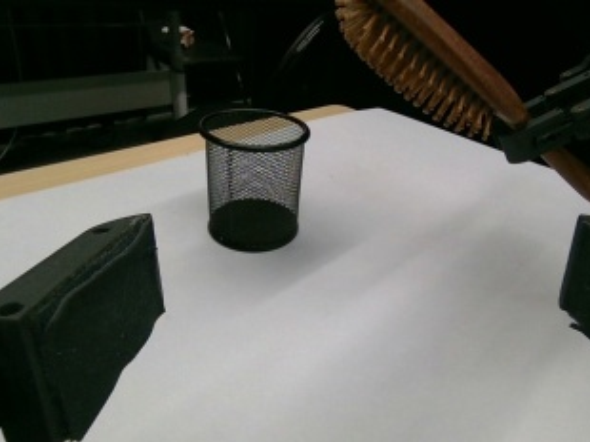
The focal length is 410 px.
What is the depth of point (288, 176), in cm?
33.6
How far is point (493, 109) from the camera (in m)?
0.245
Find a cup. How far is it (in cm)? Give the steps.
Position in the image: (263, 210)
Edge pixels: (255, 109), (255, 250)
Span in pixels = 250 - 109 = 141 px
Actual span ~ 12.8 cm
Distance = focal length * actual span / span in pixels = 410 * 12.8 / 141 = 37.2 cm
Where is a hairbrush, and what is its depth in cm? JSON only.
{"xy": [400, 37], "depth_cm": 23.2}
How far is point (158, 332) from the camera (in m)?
0.276
